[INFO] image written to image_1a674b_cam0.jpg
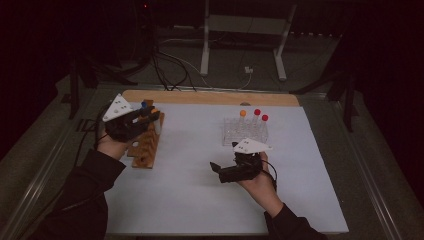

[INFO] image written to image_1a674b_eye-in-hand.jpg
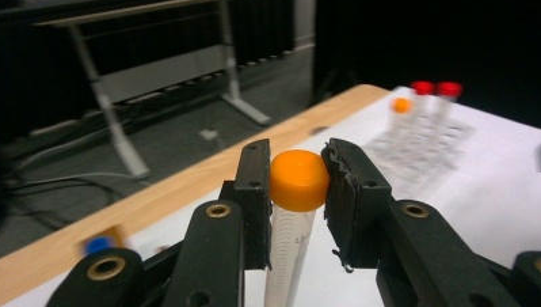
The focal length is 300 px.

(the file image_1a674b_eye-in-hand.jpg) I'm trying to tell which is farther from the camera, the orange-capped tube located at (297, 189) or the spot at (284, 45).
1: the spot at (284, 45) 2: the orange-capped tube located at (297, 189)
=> 1: the spot at (284, 45)
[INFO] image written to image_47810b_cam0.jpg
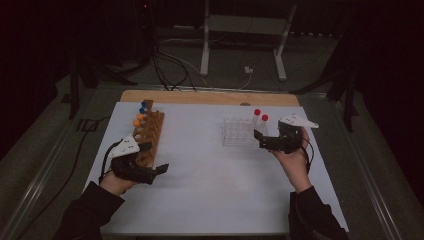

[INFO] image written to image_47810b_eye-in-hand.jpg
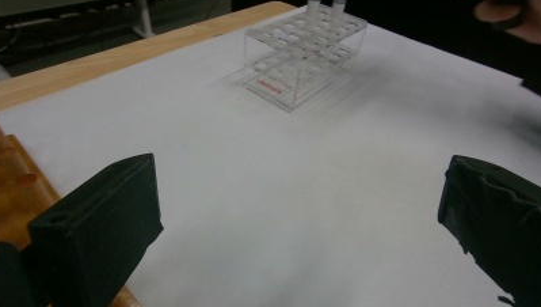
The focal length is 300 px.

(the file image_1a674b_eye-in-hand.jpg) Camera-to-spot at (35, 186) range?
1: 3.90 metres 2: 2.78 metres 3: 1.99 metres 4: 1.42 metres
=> 4: 1.42 metres
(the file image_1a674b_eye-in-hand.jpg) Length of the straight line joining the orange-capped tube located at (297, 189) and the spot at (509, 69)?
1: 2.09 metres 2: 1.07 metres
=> 2: 1.07 metres
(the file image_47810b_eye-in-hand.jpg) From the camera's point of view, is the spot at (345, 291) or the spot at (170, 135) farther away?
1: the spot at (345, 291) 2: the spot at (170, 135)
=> 2: the spot at (170, 135)
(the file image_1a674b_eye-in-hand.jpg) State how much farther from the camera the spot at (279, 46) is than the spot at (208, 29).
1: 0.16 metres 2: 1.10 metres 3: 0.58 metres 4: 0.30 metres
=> 3: 0.58 metres
